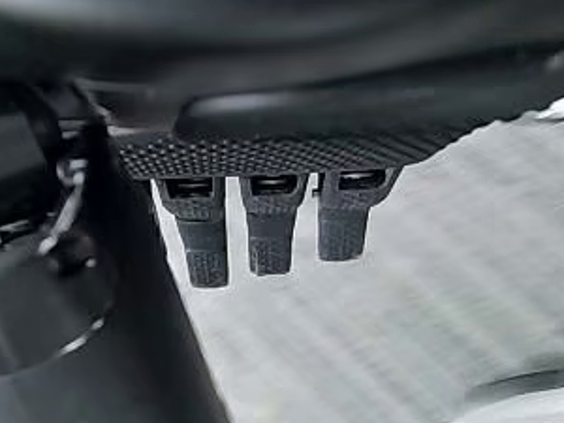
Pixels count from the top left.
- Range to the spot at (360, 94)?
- Approximately 2.4 inches
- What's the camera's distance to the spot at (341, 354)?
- Approximately 25.0 inches
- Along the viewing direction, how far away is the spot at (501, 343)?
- Approximately 24.7 inches
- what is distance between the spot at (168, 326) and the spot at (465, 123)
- Approximately 1.7 inches
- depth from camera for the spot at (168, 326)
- Approximately 2.9 inches
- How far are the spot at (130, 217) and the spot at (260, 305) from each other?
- Approximately 23.6 inches
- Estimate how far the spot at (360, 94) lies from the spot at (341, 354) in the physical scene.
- Approximately 23.7 inches
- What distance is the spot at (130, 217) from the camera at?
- Approximately 2.7 inches
